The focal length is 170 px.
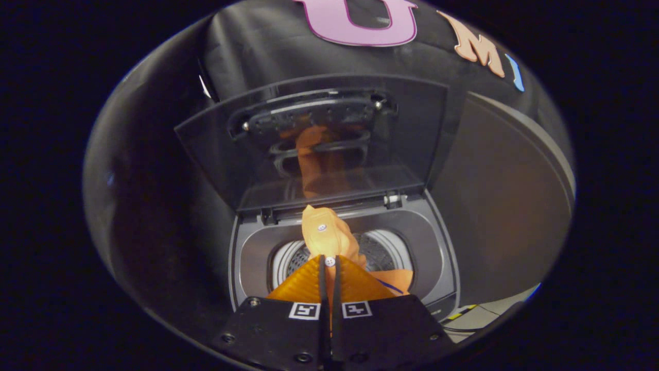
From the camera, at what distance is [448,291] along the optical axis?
0.167m

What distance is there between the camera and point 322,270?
4.35 inches

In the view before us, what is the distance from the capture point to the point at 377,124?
17.1cm

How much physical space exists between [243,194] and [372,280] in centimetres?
22.9

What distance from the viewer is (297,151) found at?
191 mm

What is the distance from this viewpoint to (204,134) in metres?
0.148

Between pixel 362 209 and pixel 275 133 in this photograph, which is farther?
pixel 362 209

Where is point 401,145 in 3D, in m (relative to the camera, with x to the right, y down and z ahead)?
(0.088, -0.069, 0.199)

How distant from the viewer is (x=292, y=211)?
0.926 feet

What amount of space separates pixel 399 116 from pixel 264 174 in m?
0.189

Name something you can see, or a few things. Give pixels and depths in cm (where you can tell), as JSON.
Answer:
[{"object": "orange buttoned cloth garment", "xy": [323, 234]}, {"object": "washing machine lid", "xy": [314, 139], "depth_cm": 18.0}, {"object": "grey top-loading washing machine", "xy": [247, 252], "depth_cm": 24.6}]

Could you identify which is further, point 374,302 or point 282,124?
point 282,124

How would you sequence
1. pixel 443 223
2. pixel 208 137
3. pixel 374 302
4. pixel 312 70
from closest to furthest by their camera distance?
pixel 374 302 < pixel 208 137 < pixel 443 223 < pixel 312 70

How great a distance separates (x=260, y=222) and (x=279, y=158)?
0.159m

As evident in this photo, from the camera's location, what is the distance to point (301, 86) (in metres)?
0.128

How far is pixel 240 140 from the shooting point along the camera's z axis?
0.166m

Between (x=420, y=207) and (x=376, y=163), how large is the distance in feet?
0.406

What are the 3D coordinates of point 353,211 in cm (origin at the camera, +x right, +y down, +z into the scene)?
(3.4, 3.7, 28.2)
